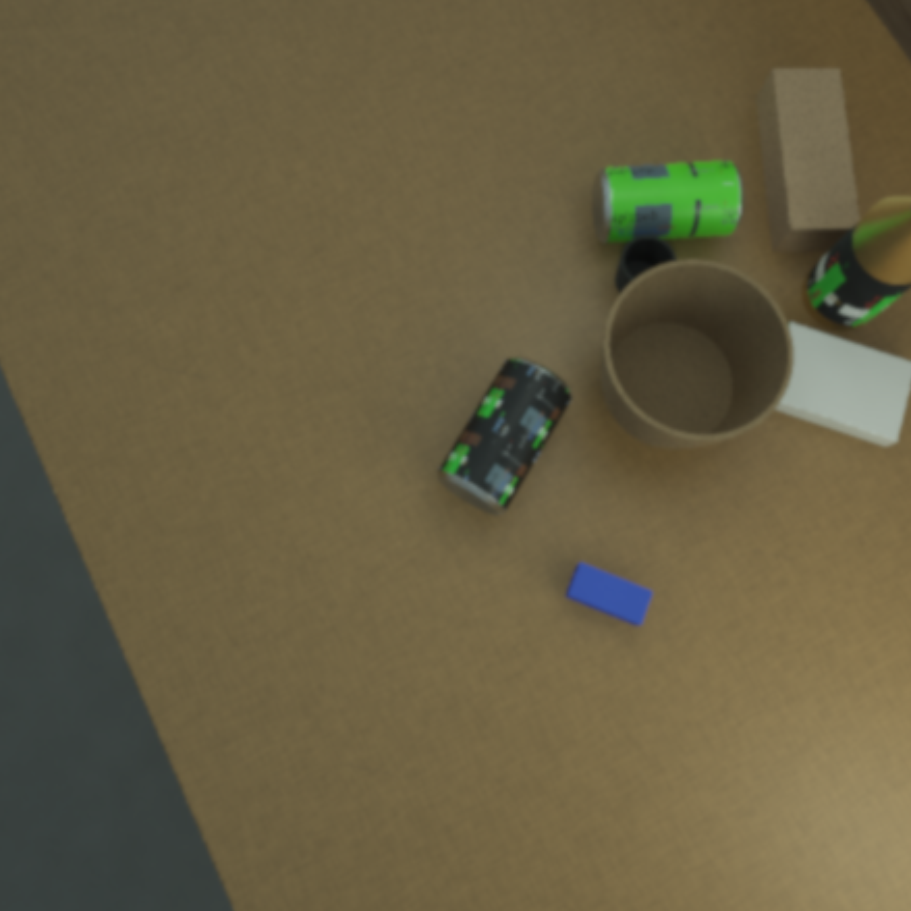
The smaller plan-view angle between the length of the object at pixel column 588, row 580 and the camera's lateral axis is 22°.
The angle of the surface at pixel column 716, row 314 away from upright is 10°.
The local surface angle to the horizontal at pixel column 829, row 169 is 0°.
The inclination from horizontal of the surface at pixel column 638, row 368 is 0°.
